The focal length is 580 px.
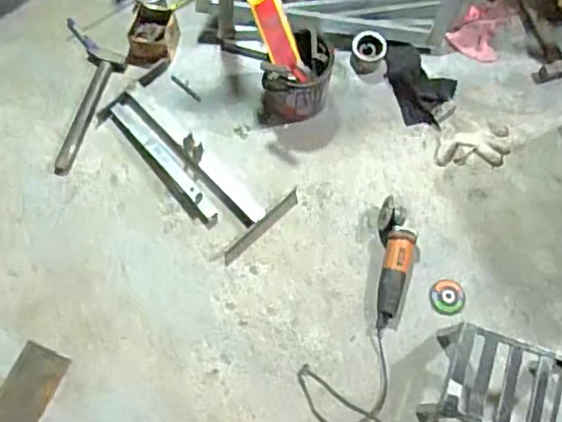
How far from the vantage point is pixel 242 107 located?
1.561m

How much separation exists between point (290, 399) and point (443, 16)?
1058mm

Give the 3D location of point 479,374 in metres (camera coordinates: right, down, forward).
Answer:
(0.418, 0.345, 1.236)

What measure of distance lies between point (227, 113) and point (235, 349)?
0.620 metres

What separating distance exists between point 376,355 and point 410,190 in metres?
0.428

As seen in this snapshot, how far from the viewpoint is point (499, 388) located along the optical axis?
4.033ft

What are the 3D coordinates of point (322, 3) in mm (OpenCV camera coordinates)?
(118, -591, 1655)

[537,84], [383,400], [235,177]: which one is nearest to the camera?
[383,400]

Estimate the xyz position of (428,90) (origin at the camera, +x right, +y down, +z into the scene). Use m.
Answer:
(0.399, -0.326, 1.592)

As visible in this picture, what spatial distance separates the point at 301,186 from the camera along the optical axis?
1508 mm

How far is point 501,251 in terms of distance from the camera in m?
1.480

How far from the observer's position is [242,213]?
1.469 metres

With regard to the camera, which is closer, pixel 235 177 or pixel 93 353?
pixel 93 353

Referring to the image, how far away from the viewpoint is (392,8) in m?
1.659

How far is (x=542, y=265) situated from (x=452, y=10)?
69.7 cm

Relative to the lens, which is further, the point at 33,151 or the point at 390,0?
the point at 390,0

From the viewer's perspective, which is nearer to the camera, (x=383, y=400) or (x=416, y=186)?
(x=383, y=400)

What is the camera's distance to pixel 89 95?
153.4 centimetres

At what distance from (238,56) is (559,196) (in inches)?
36.48

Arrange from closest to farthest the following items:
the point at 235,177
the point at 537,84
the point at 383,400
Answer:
the point at 383,400
the point at 235,177
the point at 537,84

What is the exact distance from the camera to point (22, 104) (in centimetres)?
153.7

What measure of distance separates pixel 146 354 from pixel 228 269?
0.281m

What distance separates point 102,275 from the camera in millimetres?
1432
